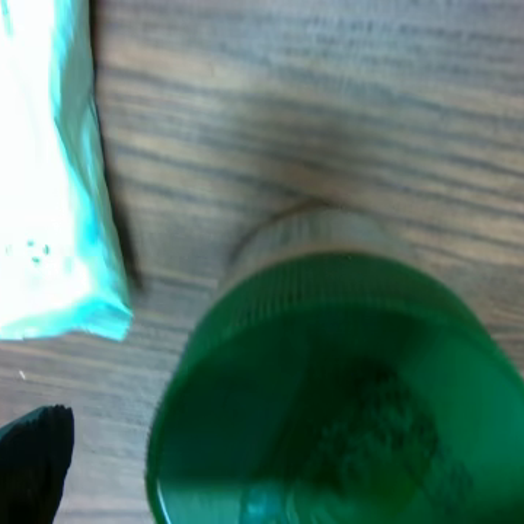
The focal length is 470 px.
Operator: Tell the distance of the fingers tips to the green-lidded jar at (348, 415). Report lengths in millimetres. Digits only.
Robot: 30
